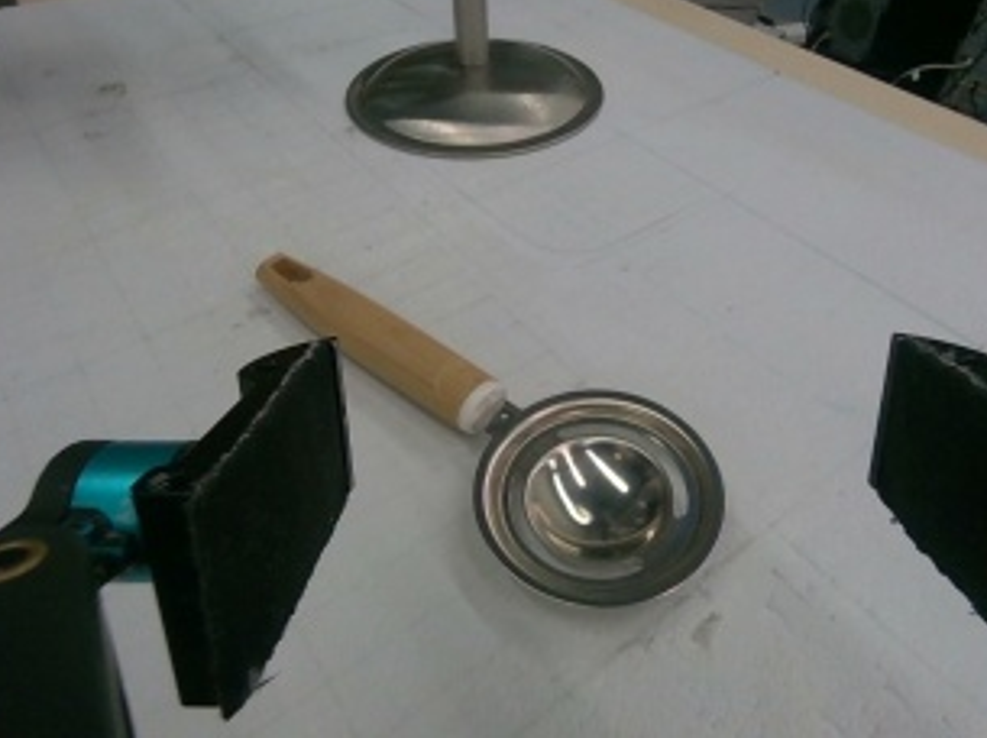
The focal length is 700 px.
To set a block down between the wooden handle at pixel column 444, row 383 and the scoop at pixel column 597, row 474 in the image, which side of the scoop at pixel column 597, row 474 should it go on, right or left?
left
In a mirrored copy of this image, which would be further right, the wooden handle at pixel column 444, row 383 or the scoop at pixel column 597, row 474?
the wooden handle
